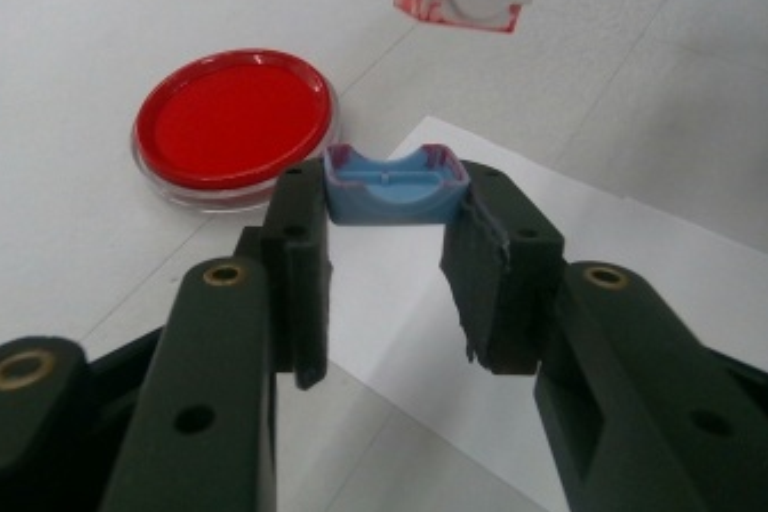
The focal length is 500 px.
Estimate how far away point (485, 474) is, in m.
0.126
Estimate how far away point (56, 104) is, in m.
0.224
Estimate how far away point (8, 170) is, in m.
0.201
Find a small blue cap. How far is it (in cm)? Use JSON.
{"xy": [396, 186], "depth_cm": 8.1}
